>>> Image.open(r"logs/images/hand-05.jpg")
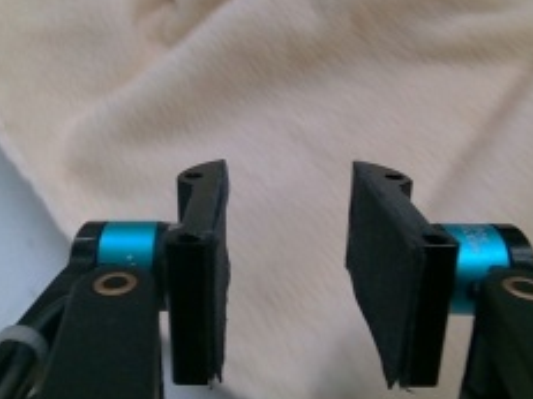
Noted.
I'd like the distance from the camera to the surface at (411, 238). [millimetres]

about 79 millimetres

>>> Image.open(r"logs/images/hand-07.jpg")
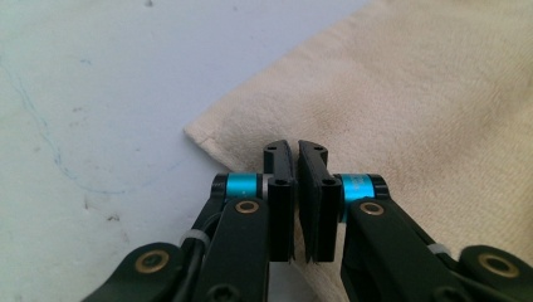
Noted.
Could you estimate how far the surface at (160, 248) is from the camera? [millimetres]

about 62 millimetres

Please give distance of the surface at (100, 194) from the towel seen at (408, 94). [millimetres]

about 155 millimetres

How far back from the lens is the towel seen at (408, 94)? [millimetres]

about 139 millimetres

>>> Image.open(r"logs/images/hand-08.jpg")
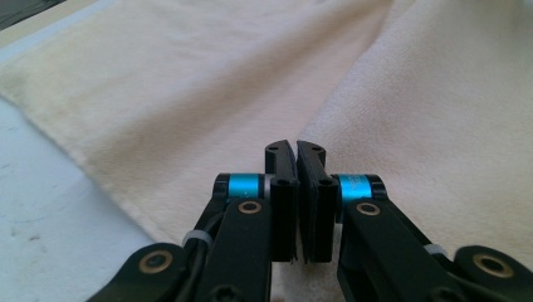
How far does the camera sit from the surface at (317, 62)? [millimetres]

about 232 millimetres

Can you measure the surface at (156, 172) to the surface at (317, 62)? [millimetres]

about 155 millimetres

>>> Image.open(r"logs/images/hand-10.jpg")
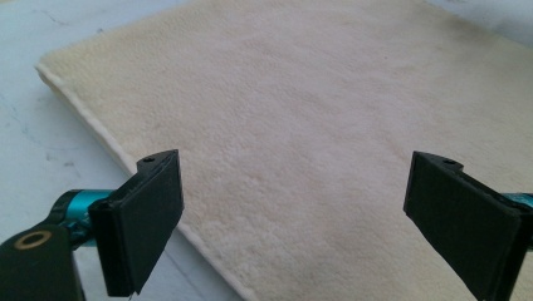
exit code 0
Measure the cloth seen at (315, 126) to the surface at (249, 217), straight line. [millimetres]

about 85 millimetres

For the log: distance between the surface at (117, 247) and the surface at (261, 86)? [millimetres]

about 177 millimetres

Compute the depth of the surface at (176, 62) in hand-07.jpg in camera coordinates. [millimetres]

about 157 millimetres

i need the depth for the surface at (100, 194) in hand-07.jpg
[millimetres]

about 121 millimetres

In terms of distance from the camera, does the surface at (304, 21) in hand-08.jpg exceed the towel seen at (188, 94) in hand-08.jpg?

yes

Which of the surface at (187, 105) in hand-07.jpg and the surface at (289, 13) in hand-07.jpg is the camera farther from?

the surface at (289, 13) in hand-07.jpg

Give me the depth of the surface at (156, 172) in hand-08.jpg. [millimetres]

about 176 millimetres

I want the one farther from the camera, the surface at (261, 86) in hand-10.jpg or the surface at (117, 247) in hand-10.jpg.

the surface at (261, 86) in hand-10.jpg

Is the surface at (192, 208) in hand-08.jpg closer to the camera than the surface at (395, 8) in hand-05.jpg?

yes

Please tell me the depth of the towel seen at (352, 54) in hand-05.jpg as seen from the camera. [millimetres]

about 232 millimetres

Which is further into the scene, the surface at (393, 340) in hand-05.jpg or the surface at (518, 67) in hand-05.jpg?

the surface at (518, 67) in hand-05.jpg

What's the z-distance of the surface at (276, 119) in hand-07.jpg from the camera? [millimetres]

about 121 millimetres

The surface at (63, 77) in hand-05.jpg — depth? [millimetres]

about 217 millimetres

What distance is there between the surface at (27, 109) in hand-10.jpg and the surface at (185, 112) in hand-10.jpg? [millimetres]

about 107 millimetres

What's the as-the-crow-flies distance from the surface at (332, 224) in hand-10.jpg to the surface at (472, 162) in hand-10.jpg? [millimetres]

about 122 millimetres

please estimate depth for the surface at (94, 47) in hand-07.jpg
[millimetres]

about 163 millimetres

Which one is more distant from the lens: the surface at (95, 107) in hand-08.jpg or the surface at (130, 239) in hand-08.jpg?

the surface at (95, 107) in hand-08.jpg

